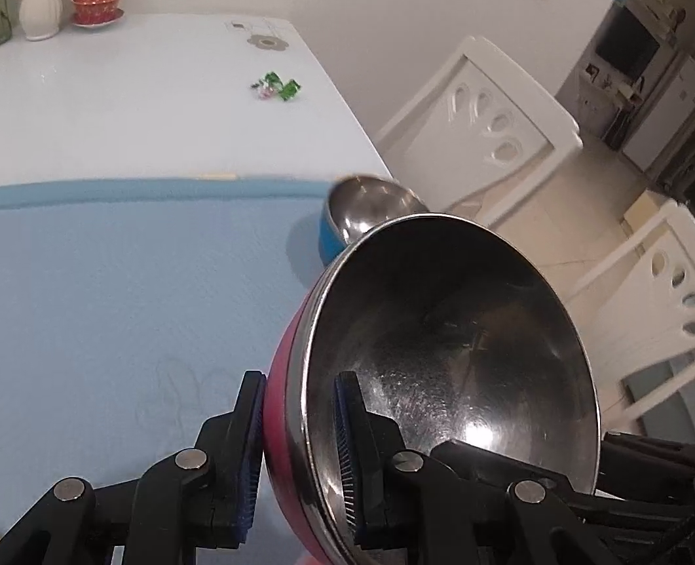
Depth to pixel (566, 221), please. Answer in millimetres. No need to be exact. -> 2341
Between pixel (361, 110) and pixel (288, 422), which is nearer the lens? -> pixel (288, 422)
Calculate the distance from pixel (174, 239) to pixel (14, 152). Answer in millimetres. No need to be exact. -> 268
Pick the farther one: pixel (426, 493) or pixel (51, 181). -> pixel (51, 181)
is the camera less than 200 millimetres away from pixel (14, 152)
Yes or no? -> No
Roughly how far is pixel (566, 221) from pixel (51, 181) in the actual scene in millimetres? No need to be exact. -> 2681
